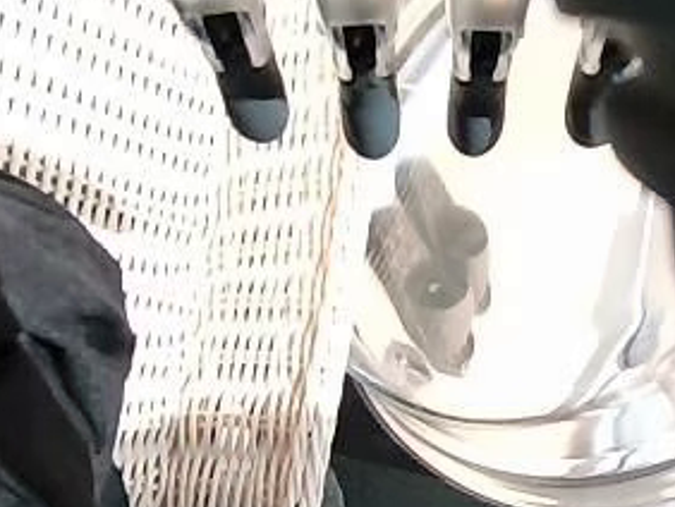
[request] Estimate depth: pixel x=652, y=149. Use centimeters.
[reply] 6.6
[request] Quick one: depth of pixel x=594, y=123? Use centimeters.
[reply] 15.3
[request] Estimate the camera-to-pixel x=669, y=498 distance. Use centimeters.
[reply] 32.1
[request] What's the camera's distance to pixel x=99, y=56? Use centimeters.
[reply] 31.1
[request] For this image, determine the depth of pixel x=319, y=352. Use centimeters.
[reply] 31.9
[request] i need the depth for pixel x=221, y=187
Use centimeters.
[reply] 35.5
